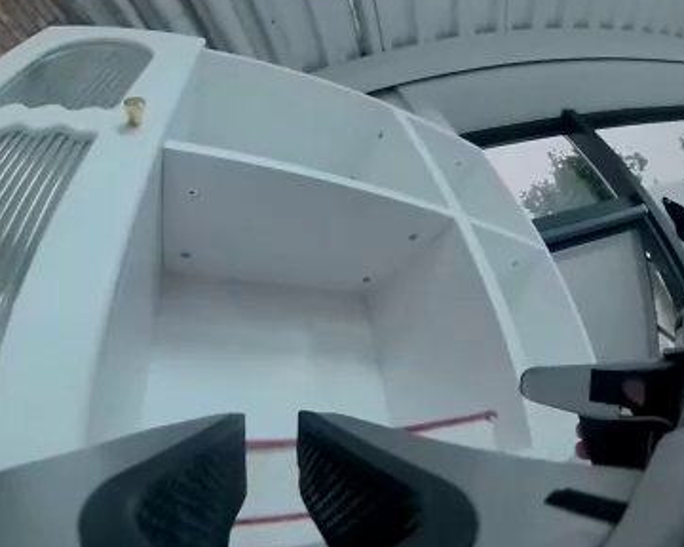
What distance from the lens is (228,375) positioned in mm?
403

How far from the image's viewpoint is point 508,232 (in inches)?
20.66

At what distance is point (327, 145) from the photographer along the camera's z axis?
64.8cm

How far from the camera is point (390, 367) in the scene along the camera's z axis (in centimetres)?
52.0

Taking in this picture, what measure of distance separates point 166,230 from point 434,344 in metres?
0.43

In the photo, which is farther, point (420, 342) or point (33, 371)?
point (420, 342)

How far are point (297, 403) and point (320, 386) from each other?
0.05 metres

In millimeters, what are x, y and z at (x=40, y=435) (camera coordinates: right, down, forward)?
(-150, 88, 84)

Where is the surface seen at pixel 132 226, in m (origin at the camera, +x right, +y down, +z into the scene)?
(-0.151, -0.036, 0.172)

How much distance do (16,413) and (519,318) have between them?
779 mm

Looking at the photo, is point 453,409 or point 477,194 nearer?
point 453,409

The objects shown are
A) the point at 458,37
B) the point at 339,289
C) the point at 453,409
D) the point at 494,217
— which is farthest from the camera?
the point at 458,37

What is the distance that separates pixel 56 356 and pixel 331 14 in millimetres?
1884

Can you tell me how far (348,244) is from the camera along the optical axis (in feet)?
1.49

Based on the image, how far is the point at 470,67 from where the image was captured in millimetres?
1382

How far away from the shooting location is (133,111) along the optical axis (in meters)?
0.20

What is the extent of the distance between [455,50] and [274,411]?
1.96m

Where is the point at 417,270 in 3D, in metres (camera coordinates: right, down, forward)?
(0.128, -0.005, 0.500)

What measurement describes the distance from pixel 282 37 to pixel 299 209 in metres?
1.56

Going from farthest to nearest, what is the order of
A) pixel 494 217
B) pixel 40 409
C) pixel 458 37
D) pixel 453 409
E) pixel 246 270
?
1. pixel 458 37
2. pixel 494 217
3. pixel 246 270
4. pixel 453 409
5. pixel 40 409

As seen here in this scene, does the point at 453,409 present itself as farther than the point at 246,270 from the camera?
No

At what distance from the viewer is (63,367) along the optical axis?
0.350 ft

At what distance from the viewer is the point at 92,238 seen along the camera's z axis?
0.489ft
